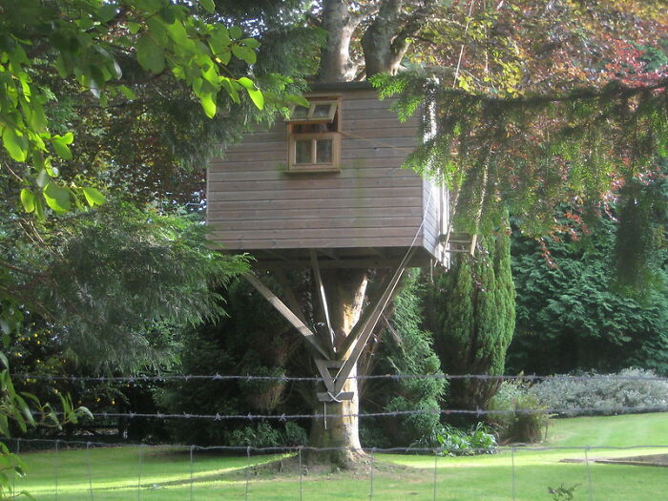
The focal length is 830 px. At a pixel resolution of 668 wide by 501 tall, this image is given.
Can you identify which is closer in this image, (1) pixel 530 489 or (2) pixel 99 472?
(1) pixel 530 489

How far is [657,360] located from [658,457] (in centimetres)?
1109

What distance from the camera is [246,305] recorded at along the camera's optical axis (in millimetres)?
14094

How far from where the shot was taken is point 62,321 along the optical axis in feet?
20.3

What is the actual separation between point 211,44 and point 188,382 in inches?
466

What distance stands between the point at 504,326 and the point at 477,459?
4.89m

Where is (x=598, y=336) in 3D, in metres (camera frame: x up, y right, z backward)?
(-2.25, 6.94, -21.75)

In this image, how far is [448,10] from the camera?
12.9 meters

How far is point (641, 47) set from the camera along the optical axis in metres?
20.6

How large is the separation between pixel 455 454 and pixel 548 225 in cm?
930

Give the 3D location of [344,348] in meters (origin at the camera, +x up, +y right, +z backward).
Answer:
(-1.35, 0.14, -11.42)

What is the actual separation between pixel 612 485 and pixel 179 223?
573cm

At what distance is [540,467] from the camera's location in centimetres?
1104

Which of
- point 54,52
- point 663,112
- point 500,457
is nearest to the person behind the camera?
point 663,112

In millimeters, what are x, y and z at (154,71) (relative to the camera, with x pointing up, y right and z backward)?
(552, -554, -2553)

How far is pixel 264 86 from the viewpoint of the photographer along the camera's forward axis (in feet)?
15.3

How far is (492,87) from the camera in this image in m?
13.8

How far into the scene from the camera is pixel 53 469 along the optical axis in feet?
39.7

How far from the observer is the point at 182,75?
9.66 ft

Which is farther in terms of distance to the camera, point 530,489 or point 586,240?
point 530,489

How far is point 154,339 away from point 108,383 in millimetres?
1329

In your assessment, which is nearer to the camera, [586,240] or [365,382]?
[586,240]

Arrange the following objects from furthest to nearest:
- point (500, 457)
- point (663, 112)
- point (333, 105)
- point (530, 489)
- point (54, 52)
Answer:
point (500, 457), point (333, 105), point (530, 489), point (54, 52), point (663, 112)
